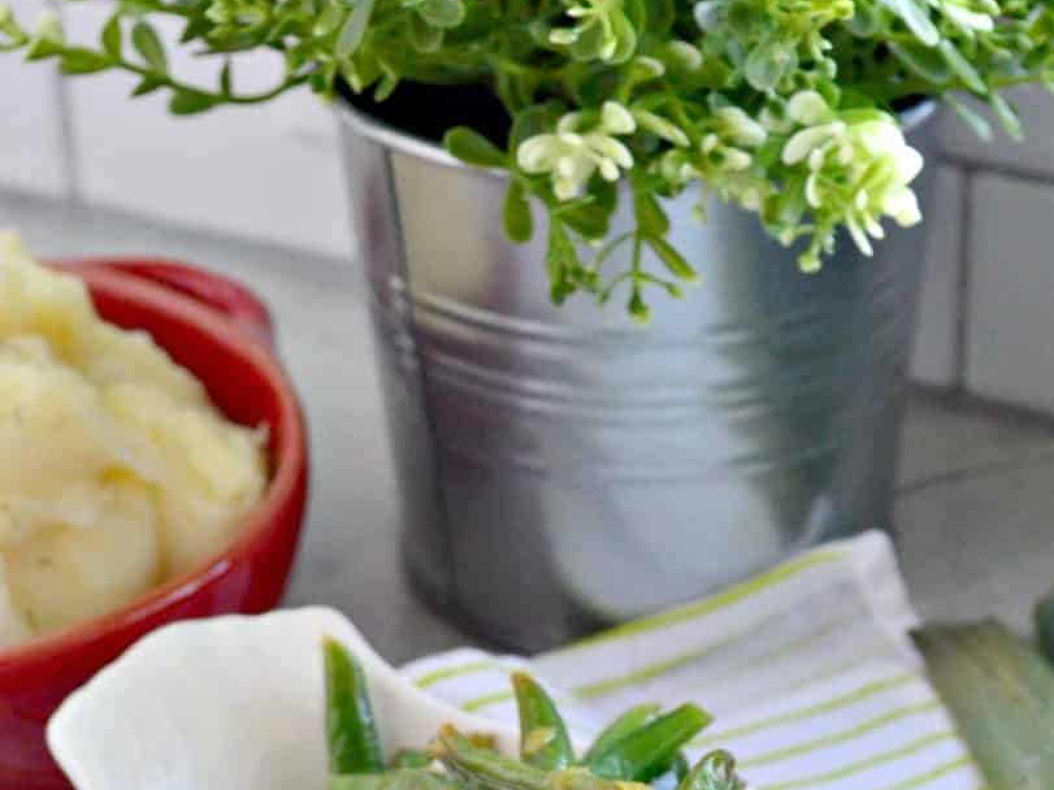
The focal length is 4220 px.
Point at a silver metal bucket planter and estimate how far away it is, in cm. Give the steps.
Location: (617, 400)
Edges: (382, 373), (896, 438)
Size in the image = √((896 - 382)² + (438 - 373)²) = 518 px
Actual size ≈ 12.1 cm
Depth = focal length × actual size / size in the image = 4220 × 12.1 / 518 = 98.6 cm
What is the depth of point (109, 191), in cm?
127.1
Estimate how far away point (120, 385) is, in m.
1.00
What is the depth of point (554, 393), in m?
0.97
